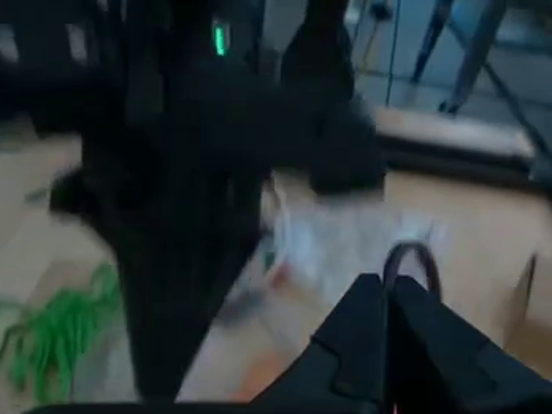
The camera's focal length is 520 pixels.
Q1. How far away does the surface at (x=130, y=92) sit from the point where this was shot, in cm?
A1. Close to 18.2 cm.

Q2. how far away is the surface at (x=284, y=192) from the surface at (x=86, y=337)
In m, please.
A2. Just about 0.286 m.

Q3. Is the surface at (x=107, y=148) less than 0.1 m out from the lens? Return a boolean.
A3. False

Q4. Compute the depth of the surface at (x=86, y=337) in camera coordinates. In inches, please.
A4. Looks like 16.4 in.

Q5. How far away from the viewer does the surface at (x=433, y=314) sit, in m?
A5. That's 0.081 m.

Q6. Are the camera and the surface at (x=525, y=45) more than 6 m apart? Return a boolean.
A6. False

